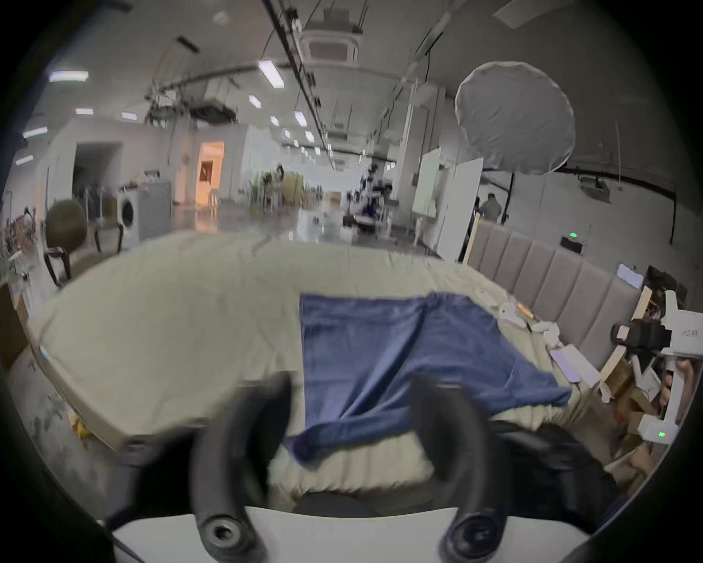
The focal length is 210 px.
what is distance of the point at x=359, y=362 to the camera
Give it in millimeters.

342 mm.

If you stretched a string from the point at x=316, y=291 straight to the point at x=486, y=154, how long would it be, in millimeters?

1517 mm.

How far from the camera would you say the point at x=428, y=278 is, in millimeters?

850 mm.

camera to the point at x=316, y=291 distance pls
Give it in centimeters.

54.9 cm.

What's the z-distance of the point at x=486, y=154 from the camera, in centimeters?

110.7 cm.

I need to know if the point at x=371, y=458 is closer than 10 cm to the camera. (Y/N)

N.

